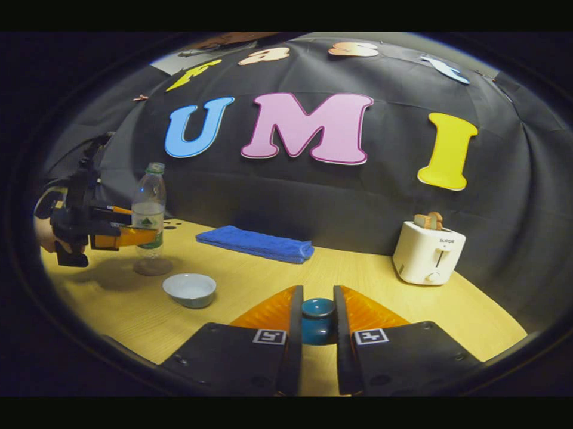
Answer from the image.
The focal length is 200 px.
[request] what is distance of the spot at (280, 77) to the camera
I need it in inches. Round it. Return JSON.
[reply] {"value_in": 20}
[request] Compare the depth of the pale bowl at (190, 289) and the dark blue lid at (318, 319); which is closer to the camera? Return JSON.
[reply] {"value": "dark blue lid"}
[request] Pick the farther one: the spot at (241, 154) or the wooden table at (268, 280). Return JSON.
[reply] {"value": "spot at (241, 154)"}
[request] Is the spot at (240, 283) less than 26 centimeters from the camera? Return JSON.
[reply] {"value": false}
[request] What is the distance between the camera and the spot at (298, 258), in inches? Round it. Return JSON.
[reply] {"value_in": 18}
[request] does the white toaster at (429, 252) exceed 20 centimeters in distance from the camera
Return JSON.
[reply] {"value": true}
